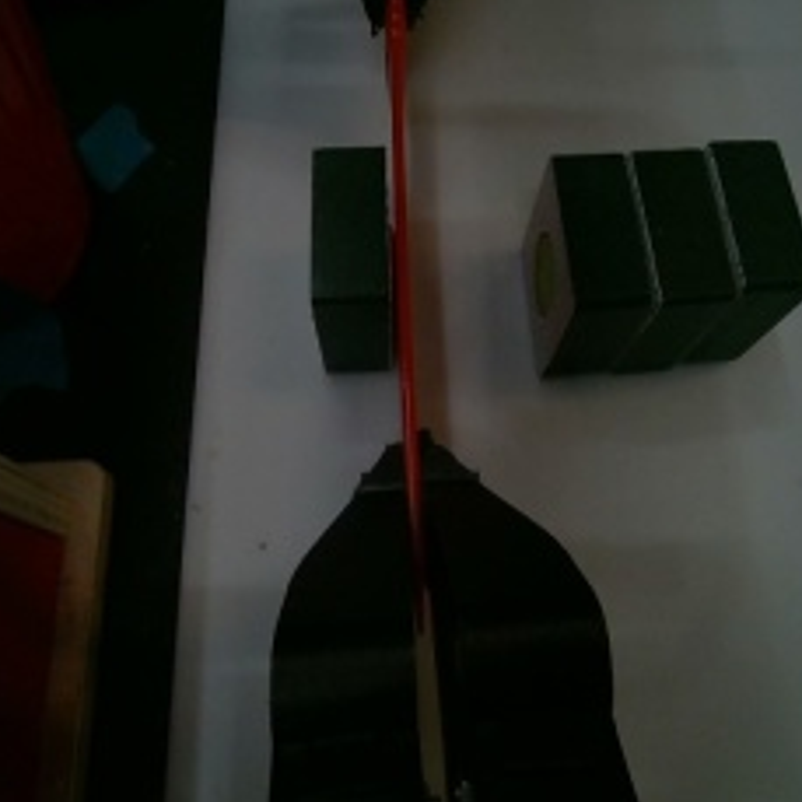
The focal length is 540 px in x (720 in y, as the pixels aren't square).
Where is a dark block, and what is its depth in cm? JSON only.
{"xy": [341, 320], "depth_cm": 13.7}
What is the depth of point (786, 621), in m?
0.148
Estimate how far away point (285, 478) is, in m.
0.154
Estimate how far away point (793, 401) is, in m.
0.162
